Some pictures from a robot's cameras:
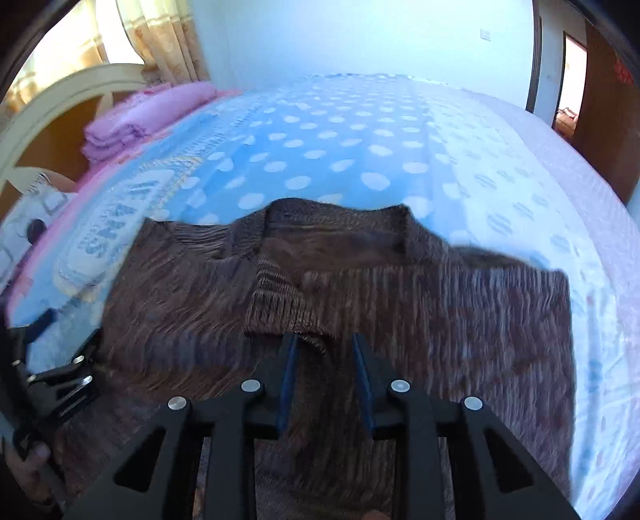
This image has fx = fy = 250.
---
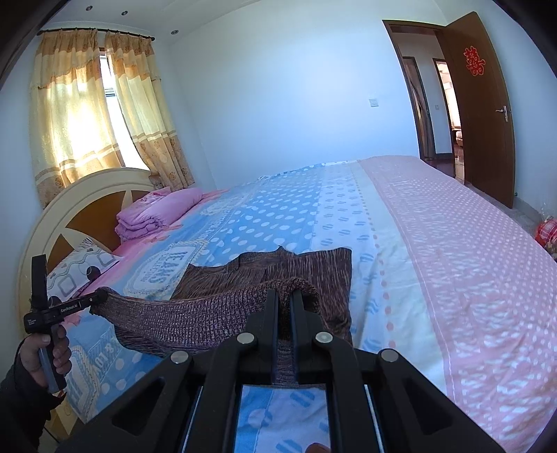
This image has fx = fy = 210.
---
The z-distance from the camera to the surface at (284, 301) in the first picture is 0.15 m.
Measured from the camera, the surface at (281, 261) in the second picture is 0.47 m away.
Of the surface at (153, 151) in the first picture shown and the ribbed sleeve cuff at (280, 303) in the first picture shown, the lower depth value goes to the ribbed sleeve cuff at (280, 303) in the first picture shown.
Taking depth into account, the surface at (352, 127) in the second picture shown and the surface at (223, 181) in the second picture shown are 1.66 m apart.
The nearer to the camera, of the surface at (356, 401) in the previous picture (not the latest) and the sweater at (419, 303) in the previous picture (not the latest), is the surface at (356, 401) in the previous picture (not the latest).
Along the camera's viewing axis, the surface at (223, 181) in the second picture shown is 2.56 m out.
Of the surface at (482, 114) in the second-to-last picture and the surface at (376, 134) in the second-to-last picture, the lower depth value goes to the surface at (376, 134) in the second-to-last picture.
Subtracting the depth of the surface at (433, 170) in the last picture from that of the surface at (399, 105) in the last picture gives 0.88 m.
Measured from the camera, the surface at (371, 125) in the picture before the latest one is 0.36 m away.
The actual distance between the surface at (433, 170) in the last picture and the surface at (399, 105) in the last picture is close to 1.49 m.
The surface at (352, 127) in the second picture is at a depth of 1.93 m.
